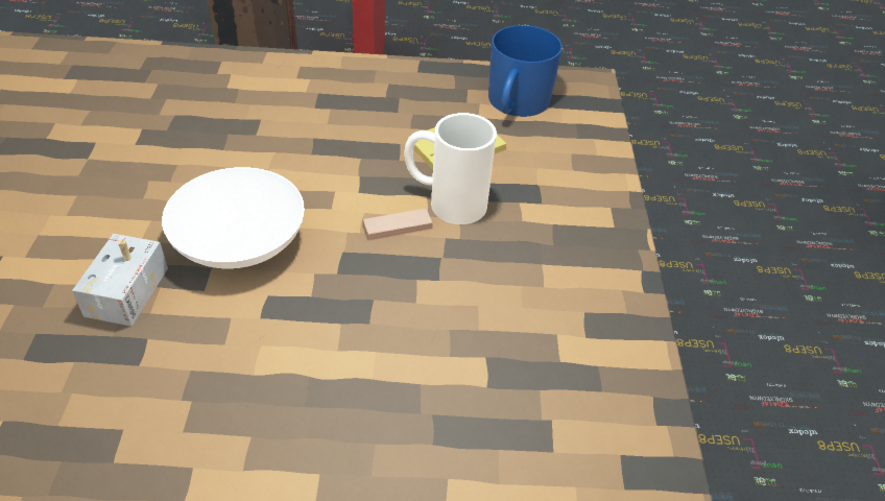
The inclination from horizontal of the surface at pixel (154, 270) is 90°.
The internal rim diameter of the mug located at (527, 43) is 8.9cm.
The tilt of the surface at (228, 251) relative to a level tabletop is 0°.
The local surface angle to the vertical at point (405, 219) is 90°.
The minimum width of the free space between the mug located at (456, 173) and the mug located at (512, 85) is 12.3cm.
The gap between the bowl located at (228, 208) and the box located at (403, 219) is 7.2cm.
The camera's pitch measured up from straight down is 44°.
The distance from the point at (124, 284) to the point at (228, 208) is 16.2cm.
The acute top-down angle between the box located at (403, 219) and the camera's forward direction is 70°.
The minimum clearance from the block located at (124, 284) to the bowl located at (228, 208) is 0.8cm.
